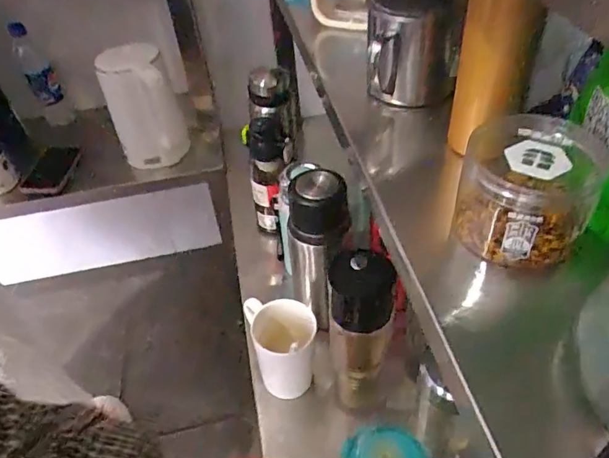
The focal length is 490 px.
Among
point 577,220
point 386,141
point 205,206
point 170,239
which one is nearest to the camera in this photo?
point 577,220

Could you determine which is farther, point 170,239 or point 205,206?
point 170,239

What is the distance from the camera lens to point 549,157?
1.007 feet

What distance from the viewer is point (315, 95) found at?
987 millimetres

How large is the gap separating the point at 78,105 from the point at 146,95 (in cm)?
32.8

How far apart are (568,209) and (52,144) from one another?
1.130 metres

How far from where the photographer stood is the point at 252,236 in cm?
110.0

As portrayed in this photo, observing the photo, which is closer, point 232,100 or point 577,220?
point 577,220

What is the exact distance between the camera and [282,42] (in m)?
0.872

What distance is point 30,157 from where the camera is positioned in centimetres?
112.4

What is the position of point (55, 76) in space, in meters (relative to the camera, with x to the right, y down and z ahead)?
(-0.545, -0.334, 1.069)

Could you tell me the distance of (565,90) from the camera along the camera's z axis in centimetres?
41.1

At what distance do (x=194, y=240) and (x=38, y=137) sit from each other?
1.523 feet

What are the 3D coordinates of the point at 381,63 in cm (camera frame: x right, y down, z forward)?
(7.0, -15.0, 44.4)

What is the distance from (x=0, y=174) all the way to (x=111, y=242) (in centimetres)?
48.9

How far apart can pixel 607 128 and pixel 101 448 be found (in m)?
0.373

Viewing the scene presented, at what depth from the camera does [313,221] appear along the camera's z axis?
58.6cm

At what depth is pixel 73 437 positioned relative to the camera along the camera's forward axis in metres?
0.305

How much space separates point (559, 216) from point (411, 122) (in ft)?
0.729

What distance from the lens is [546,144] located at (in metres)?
0.316

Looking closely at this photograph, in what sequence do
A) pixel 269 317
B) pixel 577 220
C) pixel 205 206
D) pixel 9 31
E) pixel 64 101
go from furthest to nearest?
pixel 205 206
pixel 64 101
pixel 9 31
pixel 269 317
pixel 577 220

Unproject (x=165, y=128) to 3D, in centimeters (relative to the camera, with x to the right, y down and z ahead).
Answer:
(-26.2, -19.0, 92.1)

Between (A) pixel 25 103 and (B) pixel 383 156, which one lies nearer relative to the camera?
(B) pixel 383 156
